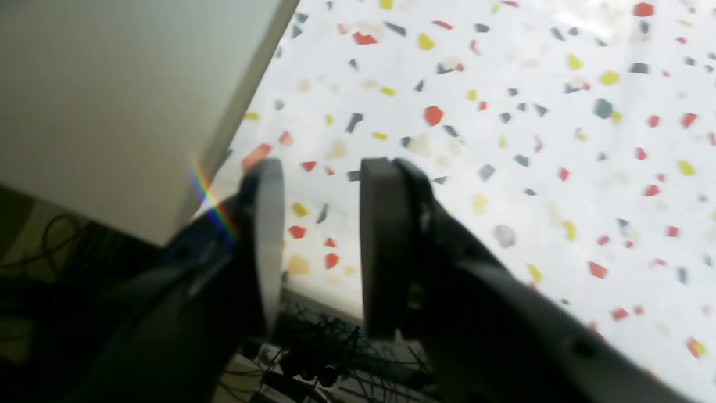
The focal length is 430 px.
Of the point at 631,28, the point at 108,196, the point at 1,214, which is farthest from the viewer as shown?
the point at 1,214

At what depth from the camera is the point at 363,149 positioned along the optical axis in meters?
0.26

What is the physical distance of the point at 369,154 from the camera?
259 millimetres

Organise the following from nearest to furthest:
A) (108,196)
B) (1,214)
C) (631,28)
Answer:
(108,196) → (631,28) → (1,214)

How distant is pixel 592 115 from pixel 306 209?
19.5 cm

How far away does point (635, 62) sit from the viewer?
299 mm

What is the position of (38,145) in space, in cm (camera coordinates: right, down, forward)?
(-18.5, -3.3, 23.3)

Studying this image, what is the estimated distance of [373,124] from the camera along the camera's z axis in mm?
263

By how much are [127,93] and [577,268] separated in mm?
289

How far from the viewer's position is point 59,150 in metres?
0.23

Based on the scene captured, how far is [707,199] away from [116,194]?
1.185 ft

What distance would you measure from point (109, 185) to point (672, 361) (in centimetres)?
34.0

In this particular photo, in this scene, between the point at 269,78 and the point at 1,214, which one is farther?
the point at 1,214

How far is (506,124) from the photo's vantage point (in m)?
0.28

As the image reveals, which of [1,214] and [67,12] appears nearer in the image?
[67,12]

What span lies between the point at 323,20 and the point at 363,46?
30mm

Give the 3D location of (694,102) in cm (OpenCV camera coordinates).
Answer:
(22.3, -6.5, 29.6)

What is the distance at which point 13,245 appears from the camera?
88.8 centimetres

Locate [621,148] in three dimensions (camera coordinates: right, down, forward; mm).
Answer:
(167, -34, 283)

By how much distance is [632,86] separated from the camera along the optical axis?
0.29m

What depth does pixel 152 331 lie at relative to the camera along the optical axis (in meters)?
0.06

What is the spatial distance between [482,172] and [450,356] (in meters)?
0.20

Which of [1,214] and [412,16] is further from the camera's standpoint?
[1,214]
